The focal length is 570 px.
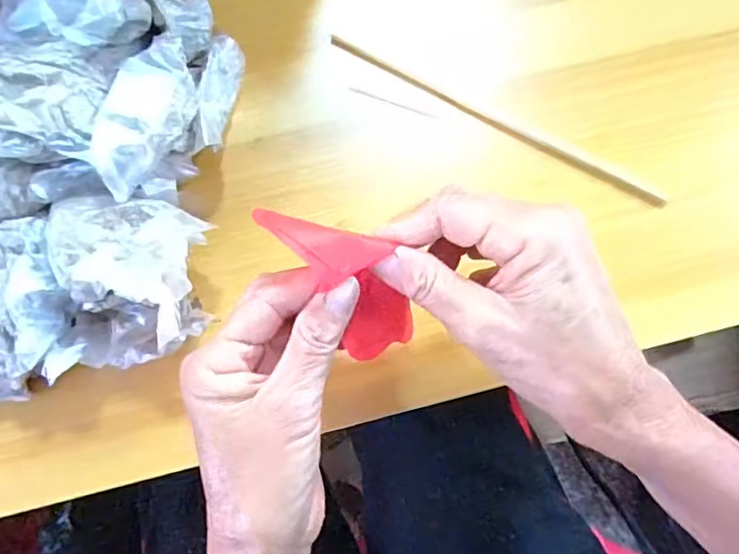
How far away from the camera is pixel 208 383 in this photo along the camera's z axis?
0.23 meters

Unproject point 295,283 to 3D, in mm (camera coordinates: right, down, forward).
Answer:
(-32, 3, 241)

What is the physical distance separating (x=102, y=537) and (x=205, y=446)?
359mm

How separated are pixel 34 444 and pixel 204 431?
0.14 meters

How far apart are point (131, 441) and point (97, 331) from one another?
0.07 meters

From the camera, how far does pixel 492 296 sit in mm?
223

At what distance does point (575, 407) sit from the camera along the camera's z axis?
213 millimetres

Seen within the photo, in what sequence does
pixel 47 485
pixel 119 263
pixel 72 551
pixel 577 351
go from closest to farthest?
pixel 577 351 < pixel 119 263 < pixel 47 485 < pixel 72 551

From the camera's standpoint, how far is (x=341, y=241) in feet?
0.77

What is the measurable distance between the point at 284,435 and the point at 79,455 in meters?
0.16

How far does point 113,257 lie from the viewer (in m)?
0.27

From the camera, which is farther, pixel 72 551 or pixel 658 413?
pixel 72 551

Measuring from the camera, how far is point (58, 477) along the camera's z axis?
11.90 inches

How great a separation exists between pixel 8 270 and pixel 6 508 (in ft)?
0.42

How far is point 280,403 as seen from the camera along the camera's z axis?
224mm

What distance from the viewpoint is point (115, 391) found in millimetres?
308

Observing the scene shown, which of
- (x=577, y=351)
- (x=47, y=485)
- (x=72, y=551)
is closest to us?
(x=577, y=351)

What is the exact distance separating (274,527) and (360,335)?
85 mm

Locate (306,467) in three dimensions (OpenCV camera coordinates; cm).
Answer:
(-2.5, 7.5, 22.4)

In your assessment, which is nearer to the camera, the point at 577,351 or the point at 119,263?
the point at 577,351

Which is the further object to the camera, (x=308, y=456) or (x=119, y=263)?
(x=119, y=263)

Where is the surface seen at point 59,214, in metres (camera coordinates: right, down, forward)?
(-0.157, -0.032, 0.280)

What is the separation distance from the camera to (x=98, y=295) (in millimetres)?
273
